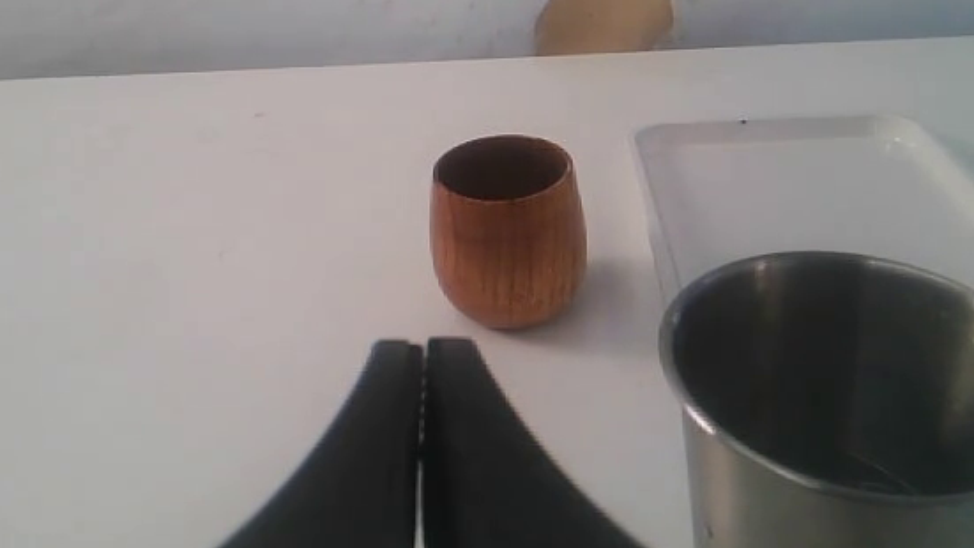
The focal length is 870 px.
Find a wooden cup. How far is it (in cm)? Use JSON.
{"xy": [506, 228], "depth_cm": 38.2}
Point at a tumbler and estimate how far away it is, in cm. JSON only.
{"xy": [835, 425], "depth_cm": 28.1}
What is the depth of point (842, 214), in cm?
47.0
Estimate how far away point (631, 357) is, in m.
0.391
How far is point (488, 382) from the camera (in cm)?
9.9
